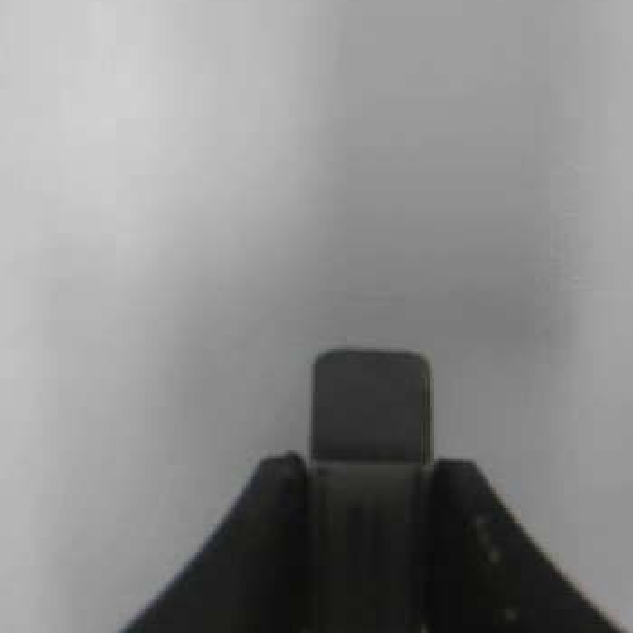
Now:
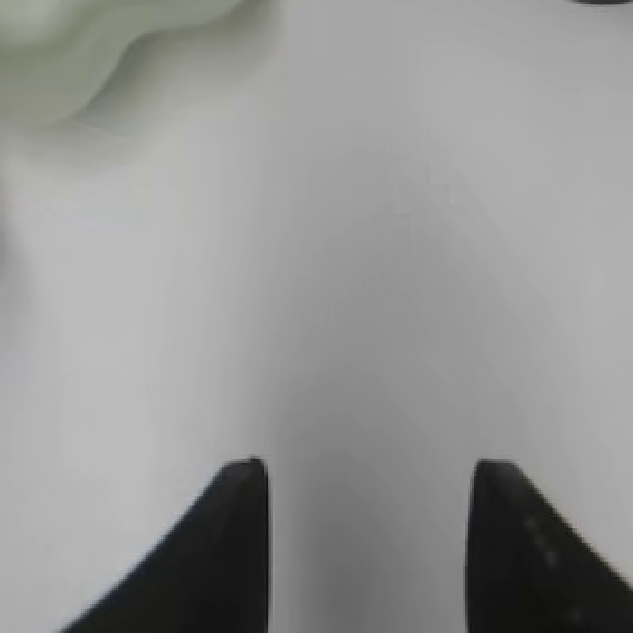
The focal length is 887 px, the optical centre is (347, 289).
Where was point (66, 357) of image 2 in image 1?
out of view
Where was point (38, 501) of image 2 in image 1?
out of view
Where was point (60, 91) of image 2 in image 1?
out of view
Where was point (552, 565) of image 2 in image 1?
on the gripper
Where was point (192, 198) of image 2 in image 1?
out of view
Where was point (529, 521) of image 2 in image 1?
on the gripper
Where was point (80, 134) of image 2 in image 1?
out of view
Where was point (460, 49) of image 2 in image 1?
out of view
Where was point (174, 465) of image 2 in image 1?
out of view
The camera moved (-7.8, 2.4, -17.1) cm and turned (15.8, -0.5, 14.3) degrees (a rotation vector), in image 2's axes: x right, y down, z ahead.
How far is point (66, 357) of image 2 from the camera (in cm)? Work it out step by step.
Same point in image 1: out of view, so can't triangulate
Depth by eye: about 31.2 cm
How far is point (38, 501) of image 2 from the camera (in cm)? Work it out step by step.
Same point in image 1: out of view, so can't triangulate
Depth by eye: about 30.8 cm
